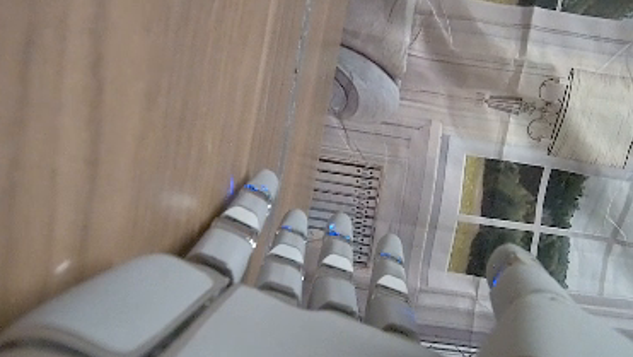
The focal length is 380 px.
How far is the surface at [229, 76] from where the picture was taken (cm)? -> ~15.4 centimeters
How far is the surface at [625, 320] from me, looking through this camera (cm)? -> ~53.5 centimeters
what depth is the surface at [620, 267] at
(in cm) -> ~53.2 centimeters
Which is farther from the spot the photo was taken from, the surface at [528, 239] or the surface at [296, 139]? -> The surface at [528, 239]
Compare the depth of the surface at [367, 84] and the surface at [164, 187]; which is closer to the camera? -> The surface at [164, 187]
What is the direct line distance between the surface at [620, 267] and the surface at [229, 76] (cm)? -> ~65.2 centimeters
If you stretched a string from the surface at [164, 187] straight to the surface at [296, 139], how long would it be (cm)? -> ~21.2 centimeters
